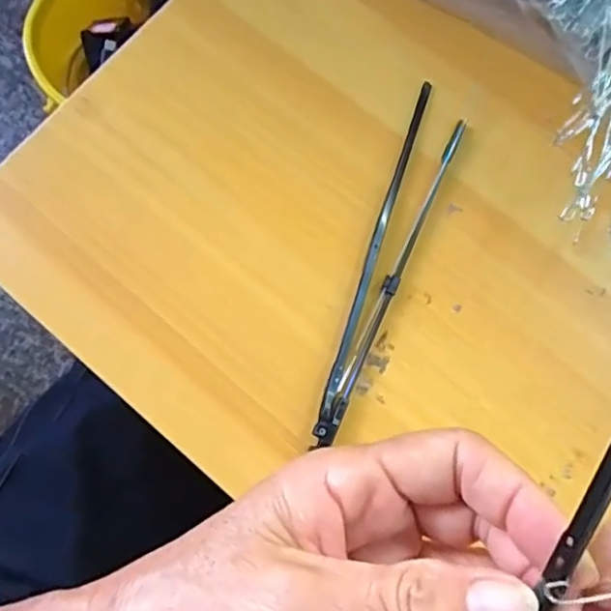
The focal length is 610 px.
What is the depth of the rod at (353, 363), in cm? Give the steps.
Edge pixels: (429, 96), (311, 450)
Actual size: about 17.4 cm
Apparent size = sqrt((429 - 311)^2 + (450 - 96)^2) = 373 px
Distance = focal length * actual size / apparent size = 610 * 17.4 / 373 = 28.5 cm
